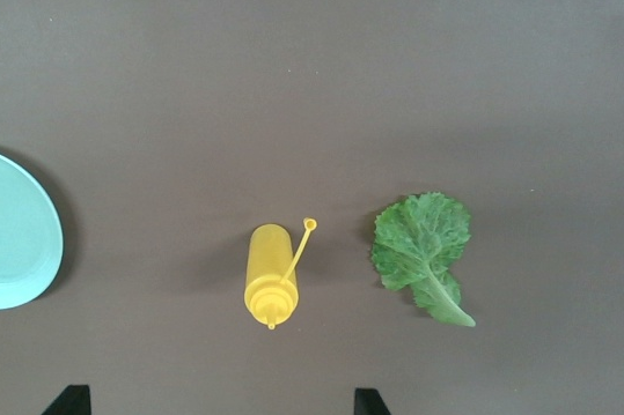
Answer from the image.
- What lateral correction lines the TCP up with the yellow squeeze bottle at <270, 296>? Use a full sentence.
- The side offset from the fingertips to the yellow squeeze bottle at <270, 296> works out to 2.5 cm right.
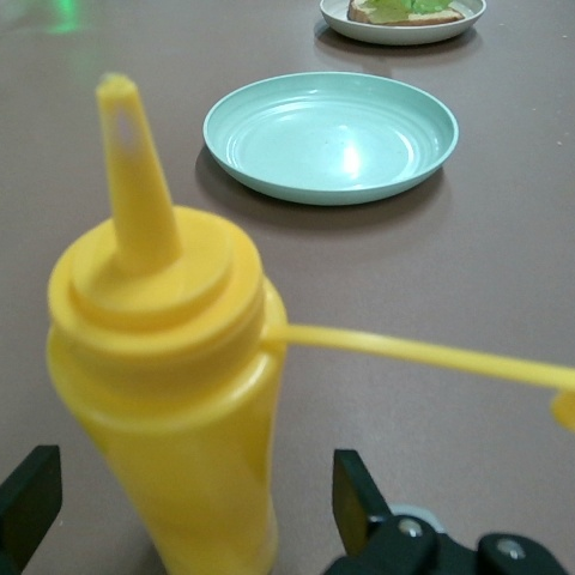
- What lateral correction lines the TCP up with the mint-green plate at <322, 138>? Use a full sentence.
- The side offset from the fingertips to the mint-green plate at <322, 138> works out to 9.0 cm right.
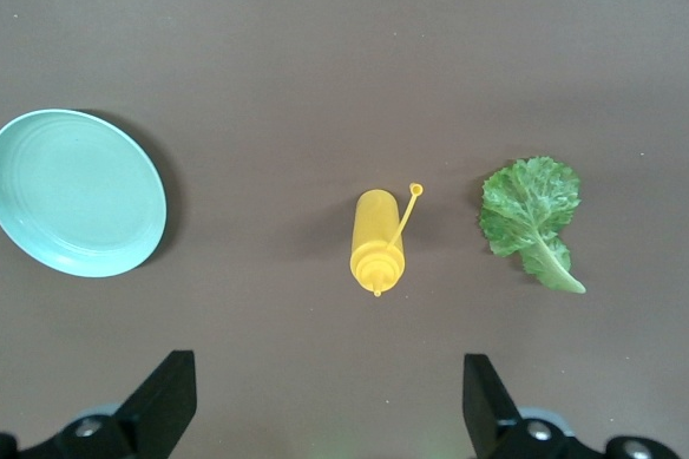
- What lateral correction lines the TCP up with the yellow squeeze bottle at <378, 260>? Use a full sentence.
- The side offset from the fingertips to the yellow squeeze bottle at <378, 260> works out to 2.5 cm right.
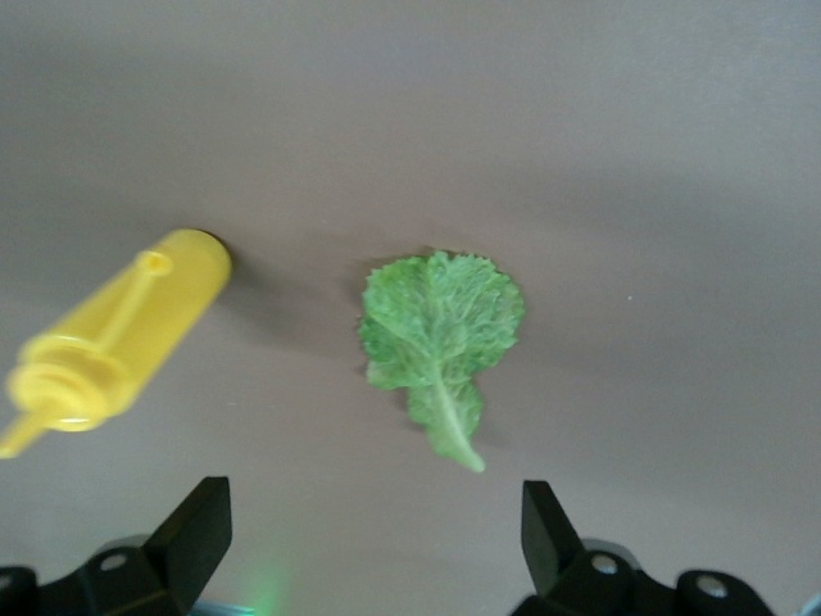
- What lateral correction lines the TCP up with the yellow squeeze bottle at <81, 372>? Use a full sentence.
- The side offset from the fingertips to the yellow squeeze bottle at <81, 372> works out to 12.8 cm left.
